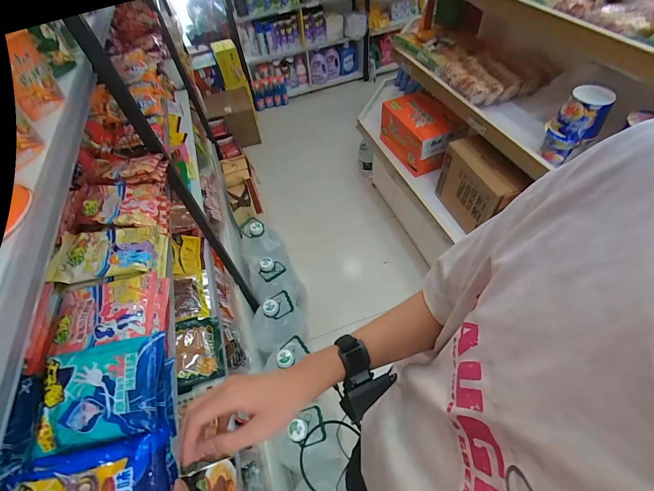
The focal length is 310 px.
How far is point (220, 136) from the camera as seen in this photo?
8.078ft

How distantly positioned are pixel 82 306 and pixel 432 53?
1.479 m

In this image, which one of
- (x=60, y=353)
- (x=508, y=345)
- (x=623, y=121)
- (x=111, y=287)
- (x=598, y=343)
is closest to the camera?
(x=598, y=343)

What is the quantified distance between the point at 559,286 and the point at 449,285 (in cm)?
17.9

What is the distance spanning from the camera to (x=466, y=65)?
4.068 feet

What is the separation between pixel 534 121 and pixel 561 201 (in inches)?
44.04

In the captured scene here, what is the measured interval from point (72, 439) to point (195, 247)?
2.404ft

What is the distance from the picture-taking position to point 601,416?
0.514ft

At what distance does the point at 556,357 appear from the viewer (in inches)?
7.43

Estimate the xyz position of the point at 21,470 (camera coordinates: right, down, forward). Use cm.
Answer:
(-37.5, 27.5, 38.1)

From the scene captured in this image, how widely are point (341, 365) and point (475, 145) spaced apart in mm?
1155

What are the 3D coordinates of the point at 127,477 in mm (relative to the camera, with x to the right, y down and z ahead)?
(-236, 274, 367)

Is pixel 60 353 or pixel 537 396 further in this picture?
pixel 60 353

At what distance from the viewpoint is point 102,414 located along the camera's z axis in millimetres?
407

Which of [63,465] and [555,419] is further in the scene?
[63,465]

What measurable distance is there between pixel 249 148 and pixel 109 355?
2.524 metres

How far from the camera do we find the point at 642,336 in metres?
0.150

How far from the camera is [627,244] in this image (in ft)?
0.600

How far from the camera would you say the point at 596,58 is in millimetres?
1060

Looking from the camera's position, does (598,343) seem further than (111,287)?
No

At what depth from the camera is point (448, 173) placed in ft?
4.321

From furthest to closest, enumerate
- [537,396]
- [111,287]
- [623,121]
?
[623,121] > [111,287] > [537,396]

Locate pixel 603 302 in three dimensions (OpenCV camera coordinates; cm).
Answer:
(15.6, 3.2, 17.5)
